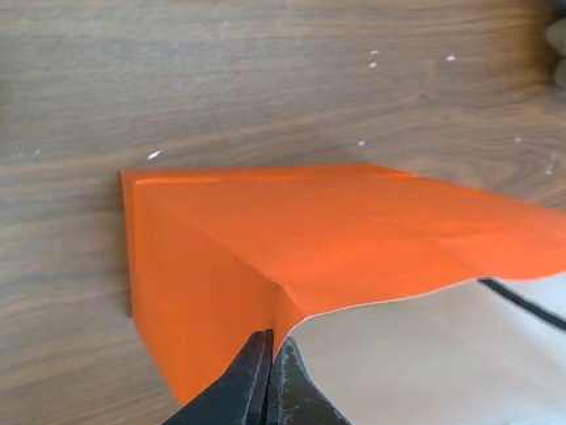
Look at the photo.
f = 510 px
**Question:** Tell me how far into the scene the point at <182, 287> sits, measured from the camera.
1: 43.7 cm
2: 79.8 cm
3: 24.0 cm
4: 13.1 cm
**Answer:** 3

**Question:** Along the viewing direction, how far away is the point at <516, 122>?
1: 106.3 cm
2: 51.1 cm
**Answer:** 2

**Question:** Quick check: how far is the point at <516, 122> from the point at <324, 28>?
1: 15.1 cm
2: 36.4 cm
3: 23.5 cm
**Answer:** 3

**Question:** How far is the point at <58, 236> to the point at <274, 25>?
1: 21.6 cm
2: 43.3 cm
**Answer:** 1

**Question:** Please give distance of the point at <102, 265> from the point at <182, 287>.
1: 2.3 cm
2: 4.3 cm
3: 15.0 cm
4: 8.1 cm
**Answer:** 3

**Question:** how far away is the point at <274, 25> from the camera in this shot
1: 69.7 cm
2: 12.1 cm
3: 38.9 cm
4: 21.7 cm
**Answer:** 3

**Question:** What's the camera's distance to the point at <89, 15>?
1: 33.6 cm
2: 72.2 cm
3: 105.9 cm
4: 49.3 cm
**Answer:** 1

